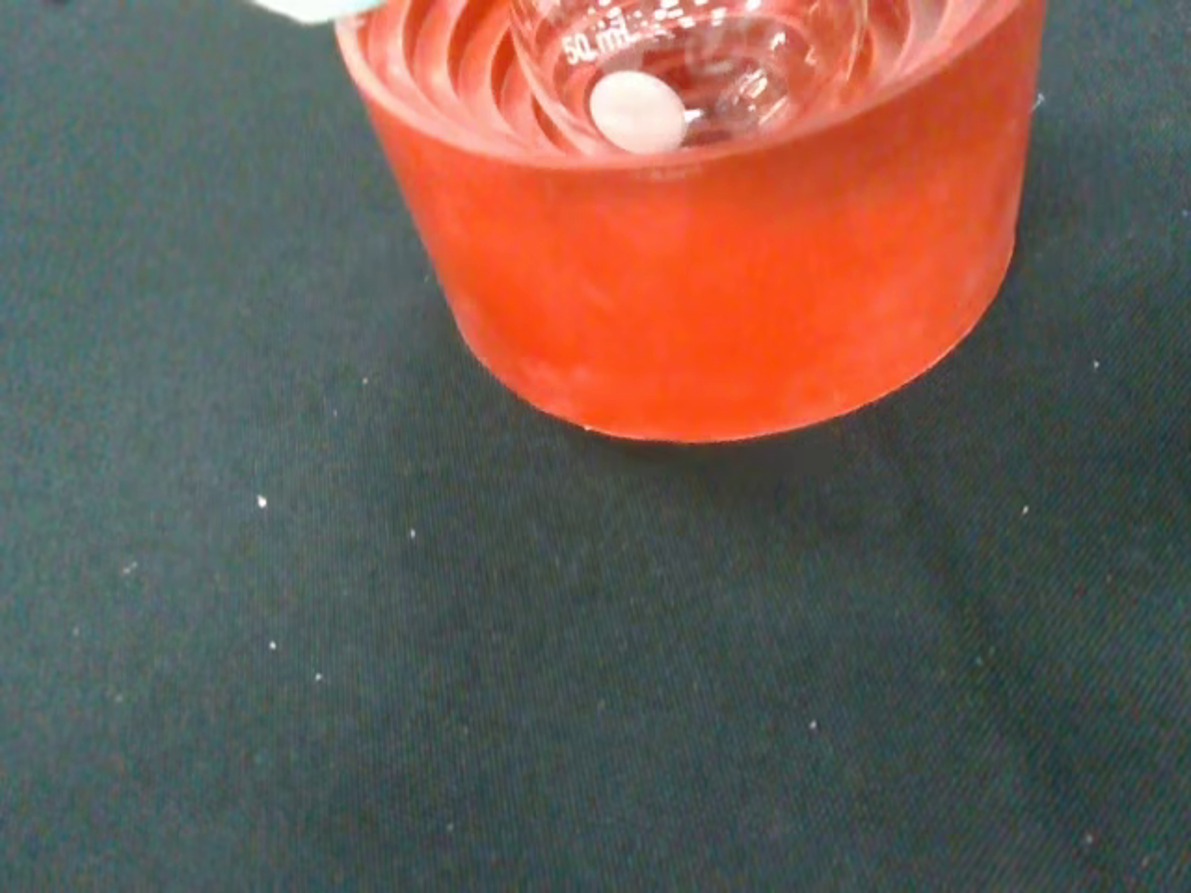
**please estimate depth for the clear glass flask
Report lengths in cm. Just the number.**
15.0

